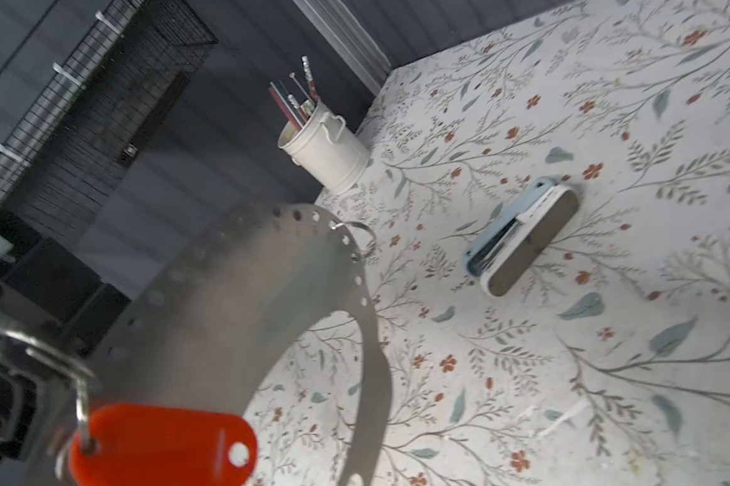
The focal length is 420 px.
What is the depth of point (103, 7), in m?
0.600
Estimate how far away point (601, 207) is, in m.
0.345
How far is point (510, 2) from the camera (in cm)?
59.5
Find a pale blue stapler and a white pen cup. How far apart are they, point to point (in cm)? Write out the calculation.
Pale blue stapler: pixel (523, 237), depth ≈ 34.9 cm
White pen cup: pixel (326, 149), depth ≈ 64.8 cm
Offset in the image plane ≈ 26.0 cm
Depth offset = 64.8 - 34.9 = 29.9 cm
Straight-line distance = √(offset in the image plane² + depth offset²) = √(26.0² + 29.9²) = 39.6 cm
